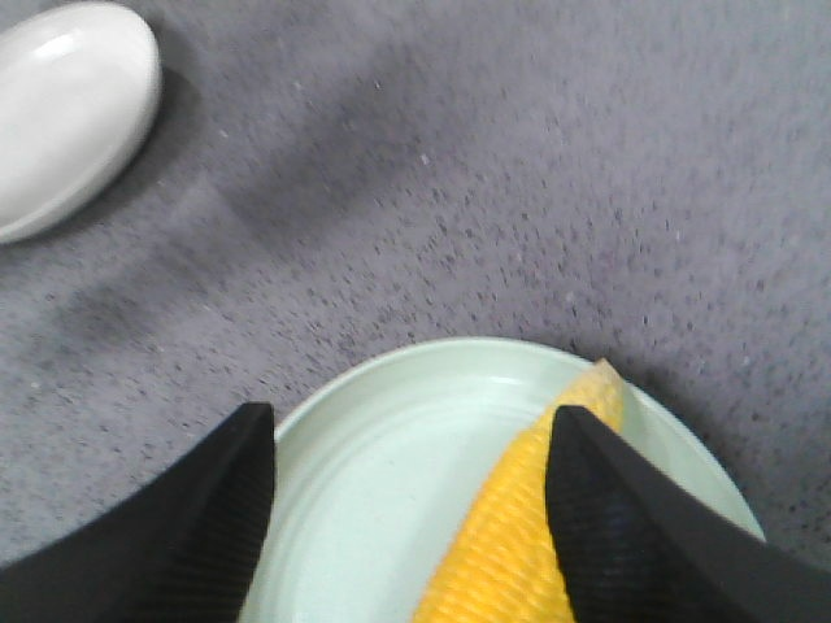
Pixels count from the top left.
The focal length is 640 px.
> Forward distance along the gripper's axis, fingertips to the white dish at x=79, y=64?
38.1 cm
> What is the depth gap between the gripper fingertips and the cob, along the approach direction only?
5.1 cm
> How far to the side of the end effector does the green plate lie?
left by 1.0 cm
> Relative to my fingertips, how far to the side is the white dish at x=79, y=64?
left by 23.1 cm
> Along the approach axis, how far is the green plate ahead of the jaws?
11.8 cm
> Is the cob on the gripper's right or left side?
right
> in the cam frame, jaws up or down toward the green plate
down
